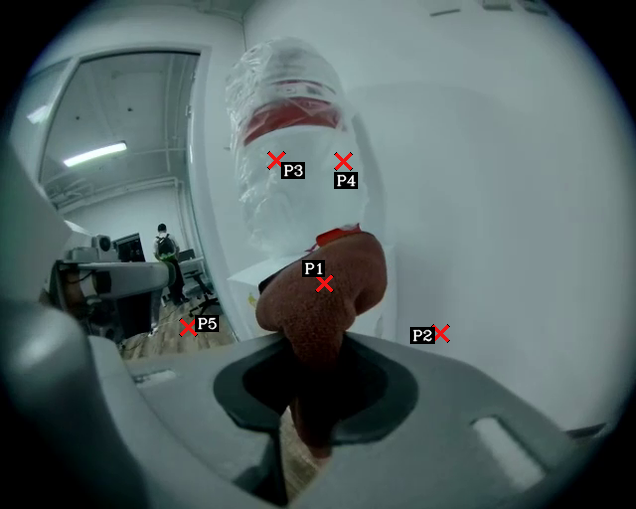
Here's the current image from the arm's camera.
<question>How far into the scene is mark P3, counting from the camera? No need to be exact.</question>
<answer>19 centimeters</answer>
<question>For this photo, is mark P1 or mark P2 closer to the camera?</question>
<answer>mark P1</answer>
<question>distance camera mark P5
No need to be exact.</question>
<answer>156 centimeters</answer>
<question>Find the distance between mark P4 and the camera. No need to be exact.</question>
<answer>22 centimeters</answer>
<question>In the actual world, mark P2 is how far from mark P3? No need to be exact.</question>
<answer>51 centimeters</answer>
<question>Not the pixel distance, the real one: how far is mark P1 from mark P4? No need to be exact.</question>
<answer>23 centimeters</answer>
